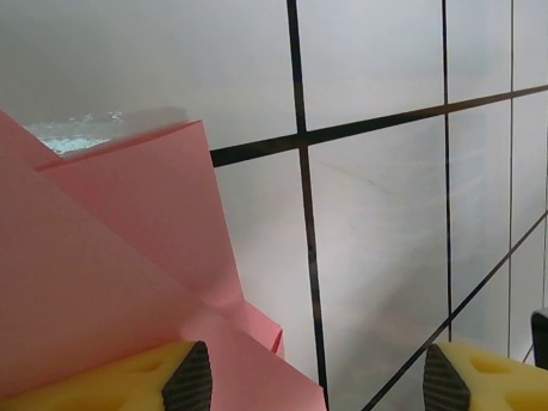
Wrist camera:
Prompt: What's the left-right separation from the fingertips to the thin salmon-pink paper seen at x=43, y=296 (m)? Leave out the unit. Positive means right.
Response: -0.044

